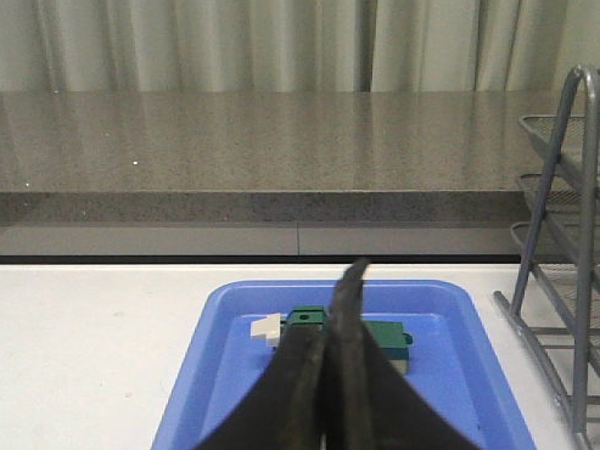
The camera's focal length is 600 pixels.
point [152, 6] depth - 1192 mm
further back: point [397, 382] or point [586, 373] - Point [586, 373]
far object point [56, 230] vs point [46, 78] - Point [46, 78]
depth reading for point [83, 243] - 748 mm
depth at point [385, 204] - 697 mm
d(point [56, 230], point [397, 382]) - 721 mm
Euclidean distance point [152, 6] to point [586, 373] - 1059 mm
